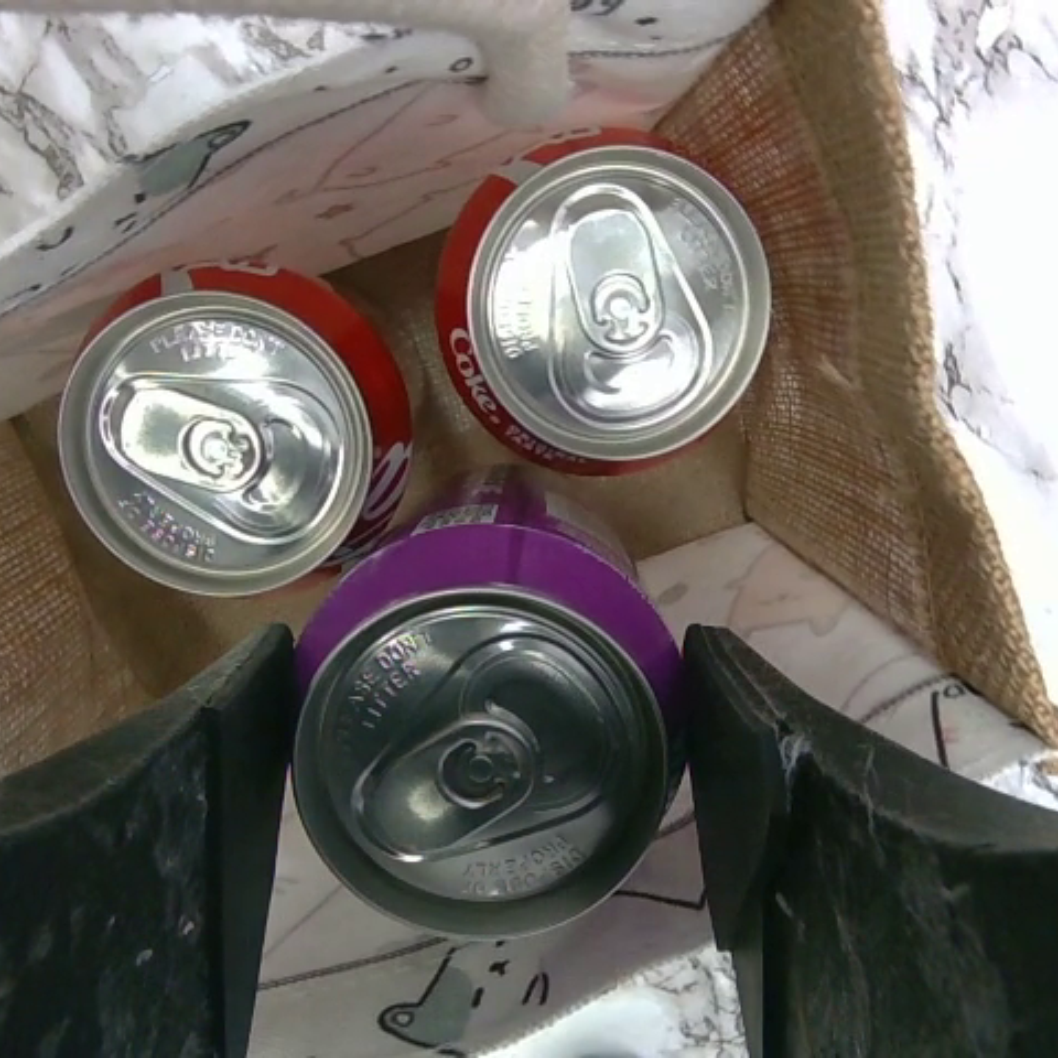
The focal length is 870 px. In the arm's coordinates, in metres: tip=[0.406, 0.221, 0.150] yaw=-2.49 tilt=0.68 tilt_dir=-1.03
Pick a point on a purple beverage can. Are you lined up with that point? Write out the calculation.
Purple beverage can: at (486, 770)
Where the gripper would land, going straight down: (495, 639)
Error right in the picture ≈ -0.004 m
Error up in the picture ≈ -0.010 m
Picture right, in the arm's axes = (cos(yaw), sin(yaw)) = (cos(-2.49), sin(-2.49)) = (-0.795, -0.606)
Picture up, in the arm's axes = (-sin(yaw), cos(yaw)) = (0.606, -0.795)
Move = error right × picture right + error up × picture up = -0.004 × (-0.795, -0.606) + (-0.010) × (0.606, -0.795) = (-0.003, 0.010) m
Target = tip + move = (0.406, 0.221) + (-0.003, 0.010) = (0.403, 0.231) m
Distance to move = √((-0.003)² + 0.010²) = 0.010 m
Lined up (within 0.02 m)? 0.010 < 0.02, so yes
